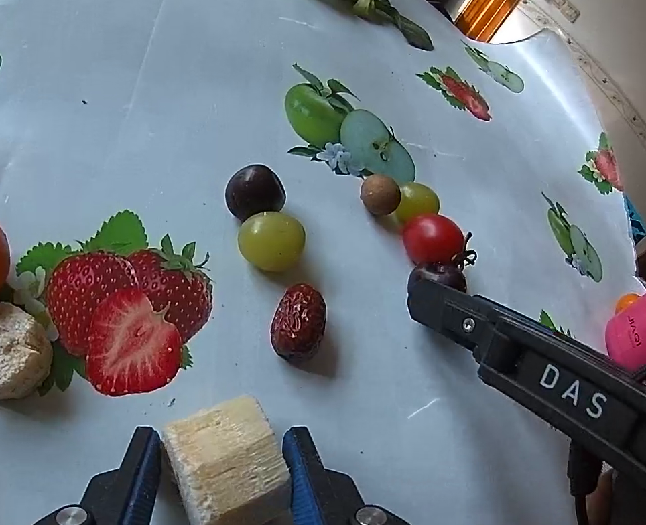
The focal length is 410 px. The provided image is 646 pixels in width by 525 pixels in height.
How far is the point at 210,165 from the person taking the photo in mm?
183

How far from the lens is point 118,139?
0.167 m

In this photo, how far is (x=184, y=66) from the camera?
0.205m

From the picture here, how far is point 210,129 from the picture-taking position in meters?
0.194

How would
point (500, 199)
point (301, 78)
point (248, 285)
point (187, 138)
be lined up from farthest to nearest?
point (500, 199) > point (301, 78) > point (187, 138) > point (248, 285)

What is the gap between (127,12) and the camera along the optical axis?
7.97 inches

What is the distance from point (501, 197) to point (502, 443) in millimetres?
192

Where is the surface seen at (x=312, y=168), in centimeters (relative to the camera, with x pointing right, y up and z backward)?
(-0.4, 4.9, -21.4)

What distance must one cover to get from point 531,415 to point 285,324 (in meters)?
0.149

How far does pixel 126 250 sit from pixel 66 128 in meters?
0.074

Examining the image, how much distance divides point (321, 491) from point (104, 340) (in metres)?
0.086

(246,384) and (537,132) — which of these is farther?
(537,132)

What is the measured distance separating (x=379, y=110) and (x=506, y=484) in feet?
0.765

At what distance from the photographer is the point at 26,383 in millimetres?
93

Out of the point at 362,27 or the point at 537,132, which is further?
the point at 537,132

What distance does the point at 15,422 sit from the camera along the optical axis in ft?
0.301

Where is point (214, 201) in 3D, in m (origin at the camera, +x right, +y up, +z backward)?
(-0.046, 0.027, -0.174)

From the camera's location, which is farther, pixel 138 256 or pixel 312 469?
pixel 138 256

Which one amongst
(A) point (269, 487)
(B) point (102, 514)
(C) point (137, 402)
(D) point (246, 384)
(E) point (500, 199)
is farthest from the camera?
(E) point (500, 199)

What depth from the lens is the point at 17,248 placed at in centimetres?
12.1

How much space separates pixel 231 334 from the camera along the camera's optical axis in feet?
0.474

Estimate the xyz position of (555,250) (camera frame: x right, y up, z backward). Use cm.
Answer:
(19.9, 1.9, -31.1)

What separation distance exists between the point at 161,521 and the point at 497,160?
35.1 cm
